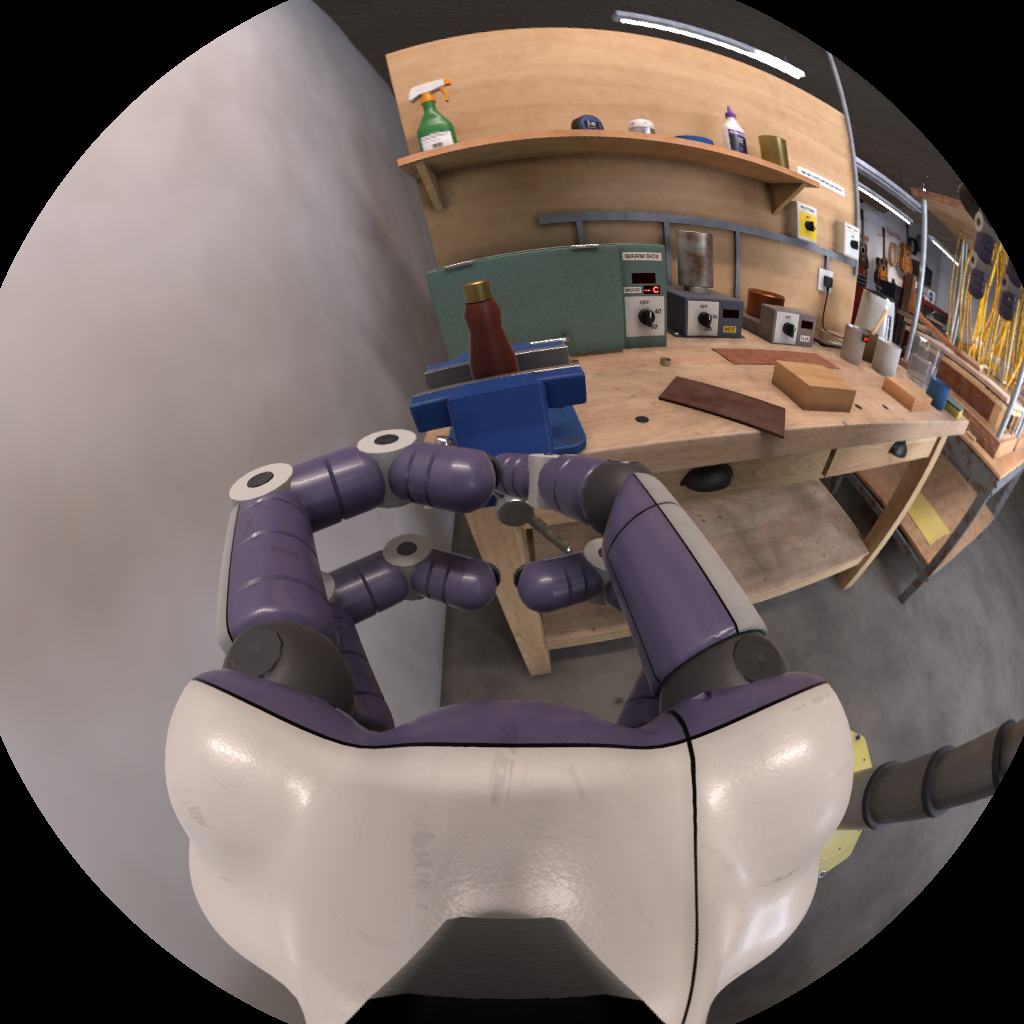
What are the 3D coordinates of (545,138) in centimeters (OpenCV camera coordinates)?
(6.6, -73.7, 36.4)

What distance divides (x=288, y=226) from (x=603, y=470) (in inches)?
34.55

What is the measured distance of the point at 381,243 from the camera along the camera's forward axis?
96.4 centimetres

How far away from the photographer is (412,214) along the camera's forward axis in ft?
4.52

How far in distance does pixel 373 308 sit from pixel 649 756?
1.23 m

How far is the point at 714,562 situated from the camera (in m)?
0.07

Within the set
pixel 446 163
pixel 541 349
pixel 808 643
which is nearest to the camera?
pixel 541 349

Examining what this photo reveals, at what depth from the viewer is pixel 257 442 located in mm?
433

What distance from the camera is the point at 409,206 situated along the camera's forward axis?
132.0 centimetres

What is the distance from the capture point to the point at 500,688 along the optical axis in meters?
1.01

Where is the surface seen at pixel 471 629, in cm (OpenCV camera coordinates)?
(-15.1, 43.7, 119.5)

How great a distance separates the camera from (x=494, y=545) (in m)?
0.55

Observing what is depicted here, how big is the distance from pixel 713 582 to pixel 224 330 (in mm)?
641

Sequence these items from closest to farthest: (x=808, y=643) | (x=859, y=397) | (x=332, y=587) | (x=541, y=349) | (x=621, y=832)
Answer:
(x=621, y=832)
(x=332, y=587)
(x=541, y=349)
(x=859, y=397)
(x=808, y=643)

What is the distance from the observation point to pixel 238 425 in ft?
1.27

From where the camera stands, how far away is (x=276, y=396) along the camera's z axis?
1.580 feet

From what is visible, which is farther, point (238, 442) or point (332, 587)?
point (238, 442)

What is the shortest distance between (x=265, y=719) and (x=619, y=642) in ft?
3.85

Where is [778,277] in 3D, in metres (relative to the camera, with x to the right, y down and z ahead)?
(0.841, -0.740, 0.637)

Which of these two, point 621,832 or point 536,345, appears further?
point 536,345

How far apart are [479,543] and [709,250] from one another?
0.84 metres

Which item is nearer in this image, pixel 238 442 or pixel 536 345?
pixel 536 345

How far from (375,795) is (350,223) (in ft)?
4.20
